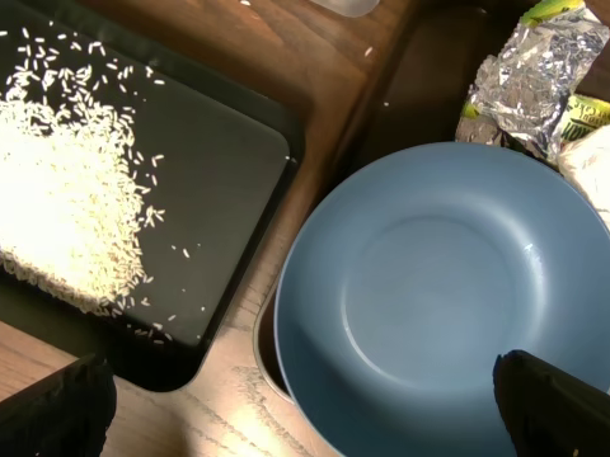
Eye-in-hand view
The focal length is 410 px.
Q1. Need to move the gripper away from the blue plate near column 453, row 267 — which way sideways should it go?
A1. left

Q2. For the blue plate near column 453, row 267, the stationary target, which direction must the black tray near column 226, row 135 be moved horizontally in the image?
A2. right

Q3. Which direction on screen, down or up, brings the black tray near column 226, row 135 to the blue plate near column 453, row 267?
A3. down

